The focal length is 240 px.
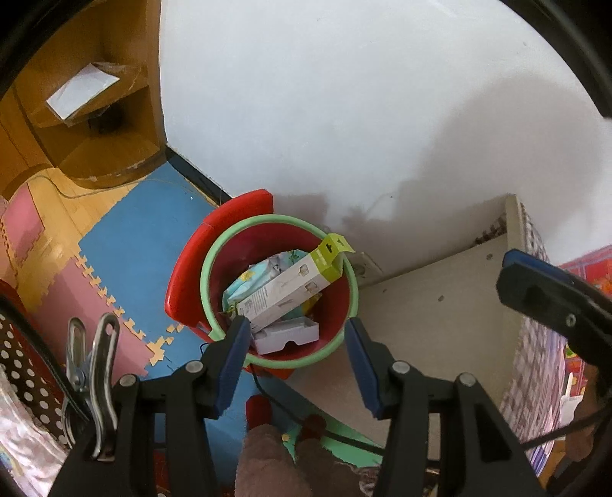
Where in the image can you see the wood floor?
(69, 214)

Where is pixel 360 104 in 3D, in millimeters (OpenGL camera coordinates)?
(98, 242, -299)

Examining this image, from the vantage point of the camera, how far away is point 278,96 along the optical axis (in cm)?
36.3

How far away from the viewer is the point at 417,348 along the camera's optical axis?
0.313 meters

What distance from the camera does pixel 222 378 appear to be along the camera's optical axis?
0.077 meters

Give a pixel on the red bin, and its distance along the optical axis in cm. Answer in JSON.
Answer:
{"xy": [337, 306], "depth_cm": 41.8}

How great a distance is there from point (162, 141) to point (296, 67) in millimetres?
676

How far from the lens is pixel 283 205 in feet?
2.135

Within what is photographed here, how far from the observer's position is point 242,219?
0.394 m

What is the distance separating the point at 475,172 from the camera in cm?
26.3

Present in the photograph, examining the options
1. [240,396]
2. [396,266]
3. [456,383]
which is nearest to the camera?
[456,383]

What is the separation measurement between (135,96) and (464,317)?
3.472ft

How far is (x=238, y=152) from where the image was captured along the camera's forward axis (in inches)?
22.42

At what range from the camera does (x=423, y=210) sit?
1.273 feet

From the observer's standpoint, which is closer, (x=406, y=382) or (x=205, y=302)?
(x=406, y=382)

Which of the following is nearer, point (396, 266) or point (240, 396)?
point (396, 266)

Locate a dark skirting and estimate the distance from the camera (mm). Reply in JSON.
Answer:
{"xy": [199, 176], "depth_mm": 786}

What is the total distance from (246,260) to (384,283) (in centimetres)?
34.8

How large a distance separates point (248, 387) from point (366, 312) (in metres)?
0.516

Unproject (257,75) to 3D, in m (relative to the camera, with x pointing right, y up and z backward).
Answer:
(-0.075, 0.349, -0.339)
